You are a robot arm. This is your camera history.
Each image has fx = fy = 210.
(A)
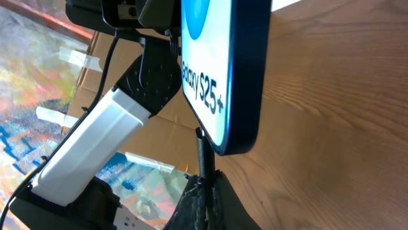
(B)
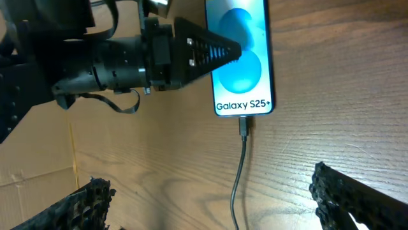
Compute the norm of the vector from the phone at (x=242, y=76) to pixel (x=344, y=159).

14.0 cm.

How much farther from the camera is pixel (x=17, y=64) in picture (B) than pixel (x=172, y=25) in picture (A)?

3.3 cm.

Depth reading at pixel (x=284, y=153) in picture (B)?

24.5 cm.

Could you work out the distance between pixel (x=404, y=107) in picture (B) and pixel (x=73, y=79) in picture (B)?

30.1 cm.

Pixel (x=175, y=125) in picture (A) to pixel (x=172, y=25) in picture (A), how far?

80.1 cm.

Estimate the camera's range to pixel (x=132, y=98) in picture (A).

22.9 cm.

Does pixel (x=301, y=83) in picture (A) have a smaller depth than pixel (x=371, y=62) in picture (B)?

No.

